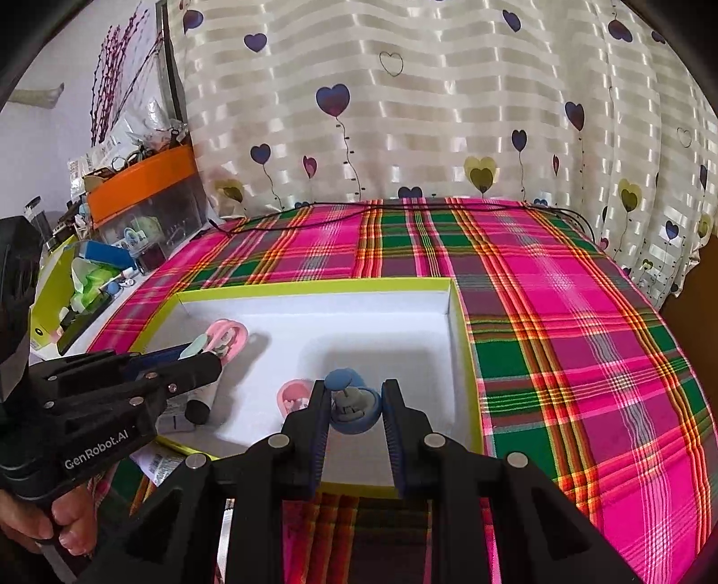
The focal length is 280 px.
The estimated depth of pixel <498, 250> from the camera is 30 centimeters.
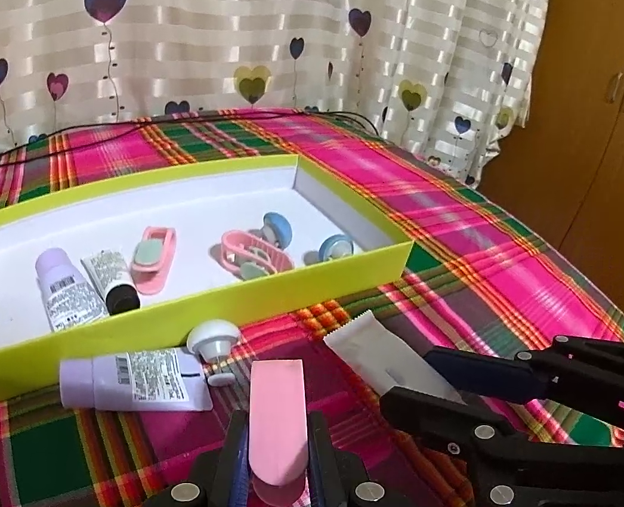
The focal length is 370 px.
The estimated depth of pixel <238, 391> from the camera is 17 centimeters.
